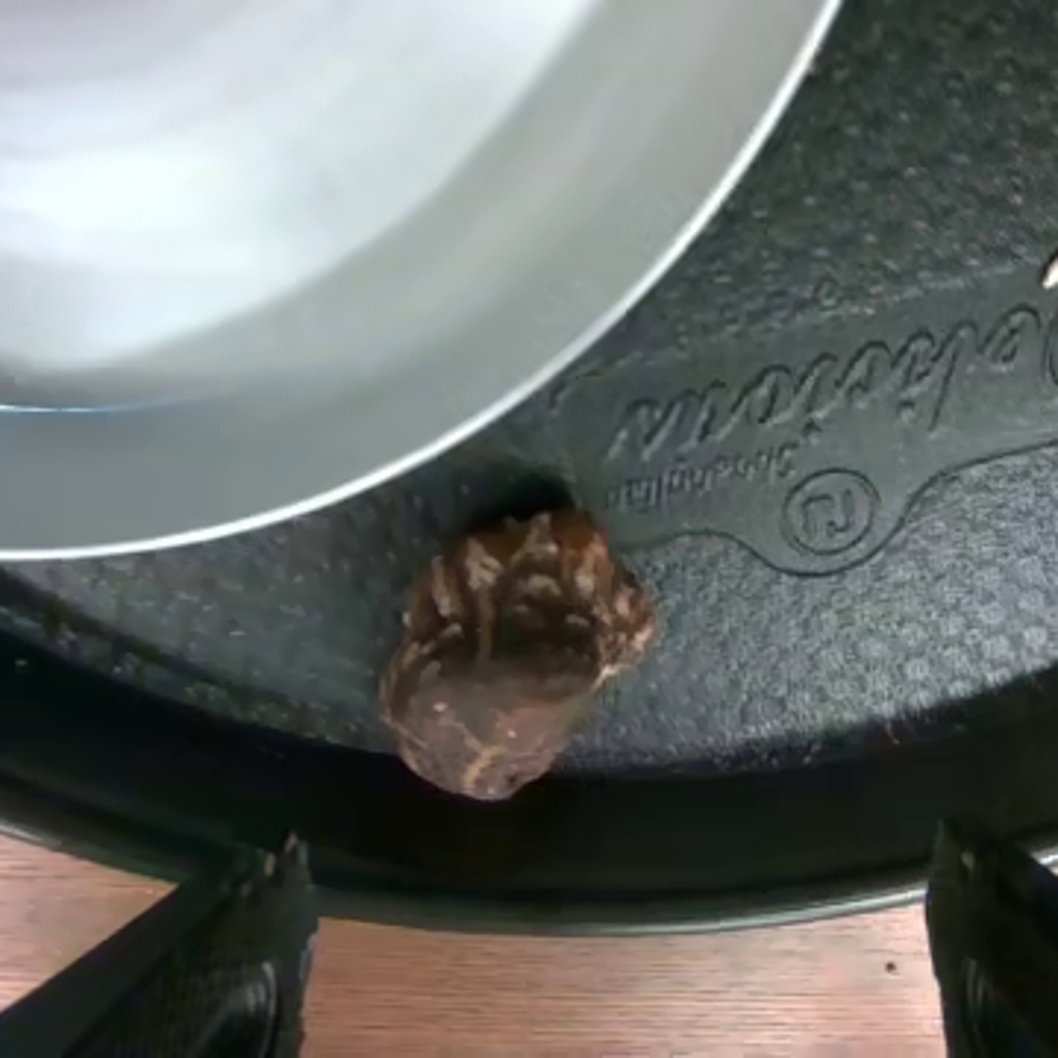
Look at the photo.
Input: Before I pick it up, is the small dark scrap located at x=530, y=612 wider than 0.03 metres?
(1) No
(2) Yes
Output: (2)
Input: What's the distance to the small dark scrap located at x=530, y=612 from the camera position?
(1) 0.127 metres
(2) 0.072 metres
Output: (1)
